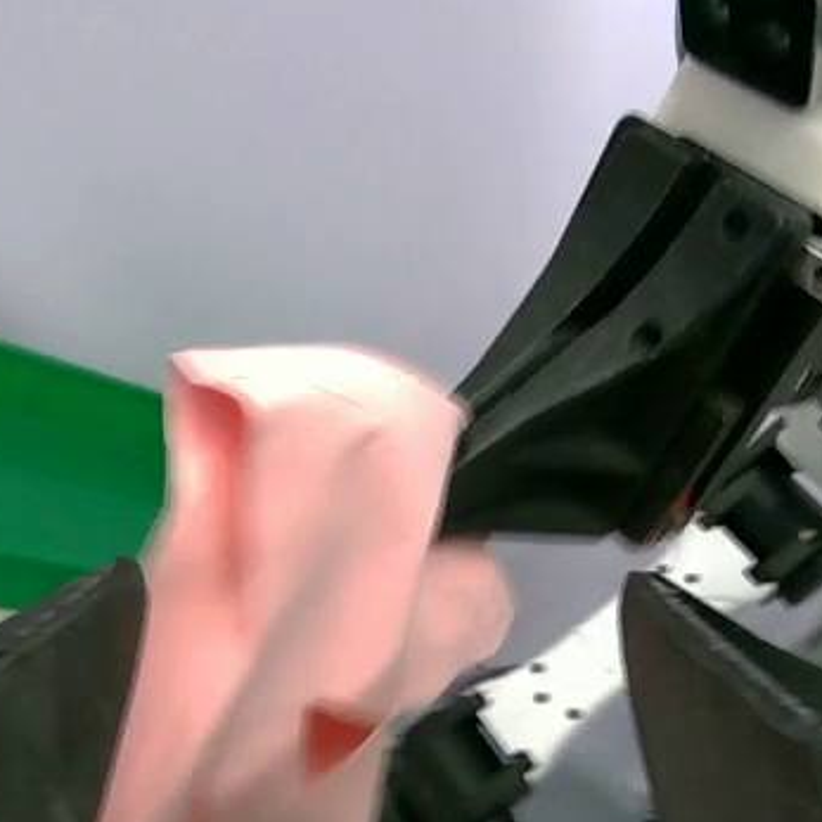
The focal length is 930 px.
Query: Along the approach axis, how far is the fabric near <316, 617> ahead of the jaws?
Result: That'd be 0.9 cm.
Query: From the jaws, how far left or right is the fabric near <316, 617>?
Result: 1.3 cm to the left, more or less.
